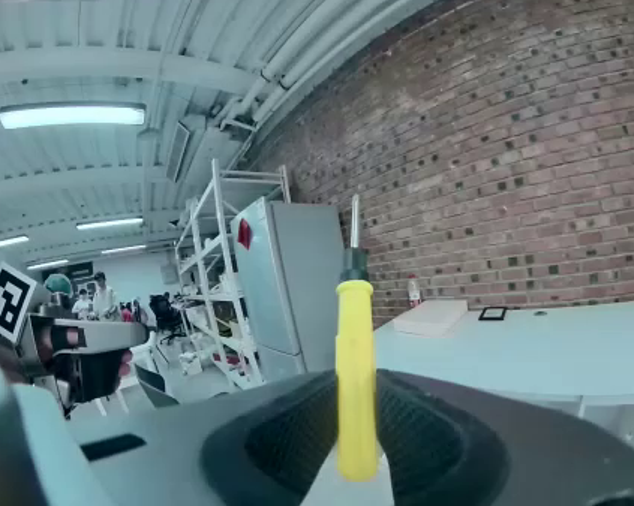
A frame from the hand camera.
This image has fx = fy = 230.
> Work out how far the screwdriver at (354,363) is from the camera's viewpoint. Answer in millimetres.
approximately 104 mm
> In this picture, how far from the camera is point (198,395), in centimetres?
approximately 204.6 cm
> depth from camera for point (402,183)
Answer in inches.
approximately 46.1 in
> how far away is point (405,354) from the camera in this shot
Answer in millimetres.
approximately 746 mm
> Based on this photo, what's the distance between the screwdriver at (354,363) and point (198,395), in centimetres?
approximately 272.6 cm
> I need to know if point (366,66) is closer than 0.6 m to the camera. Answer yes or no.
no
